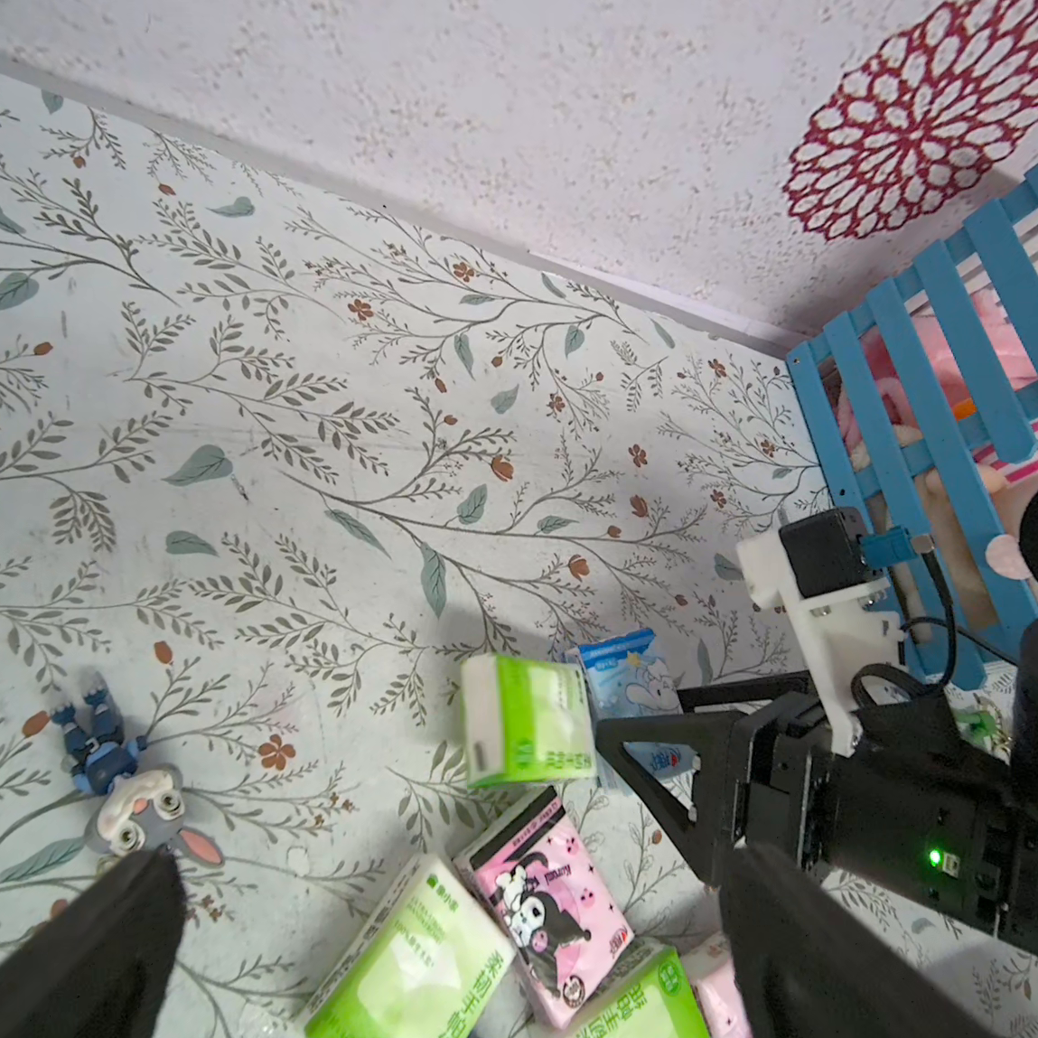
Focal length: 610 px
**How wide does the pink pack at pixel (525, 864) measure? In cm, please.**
5.2

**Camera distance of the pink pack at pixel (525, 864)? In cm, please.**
27.4

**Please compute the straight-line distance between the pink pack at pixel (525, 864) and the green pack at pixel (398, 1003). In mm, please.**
72

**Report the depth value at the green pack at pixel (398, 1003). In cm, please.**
23.3

